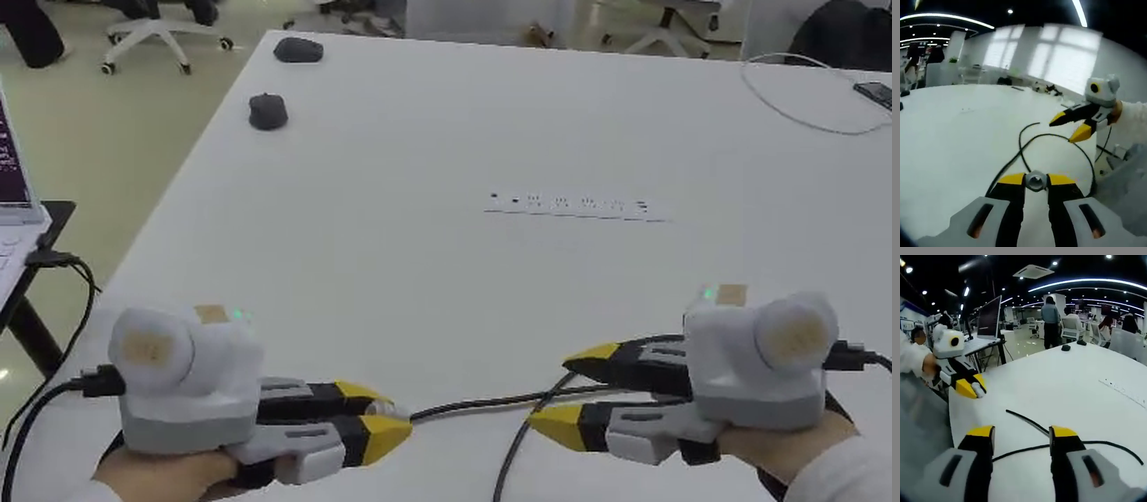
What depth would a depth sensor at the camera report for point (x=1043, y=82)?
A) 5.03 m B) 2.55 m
B)
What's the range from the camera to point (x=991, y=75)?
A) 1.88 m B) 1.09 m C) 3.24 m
A)
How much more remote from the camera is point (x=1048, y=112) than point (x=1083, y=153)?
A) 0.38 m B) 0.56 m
A)
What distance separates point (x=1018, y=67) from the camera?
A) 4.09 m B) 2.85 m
B)
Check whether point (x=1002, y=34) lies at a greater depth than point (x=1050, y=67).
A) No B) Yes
B)
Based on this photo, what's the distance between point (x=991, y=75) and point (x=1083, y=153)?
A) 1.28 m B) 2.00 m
B)
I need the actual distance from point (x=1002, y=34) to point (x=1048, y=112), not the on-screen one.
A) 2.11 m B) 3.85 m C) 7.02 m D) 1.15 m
B)
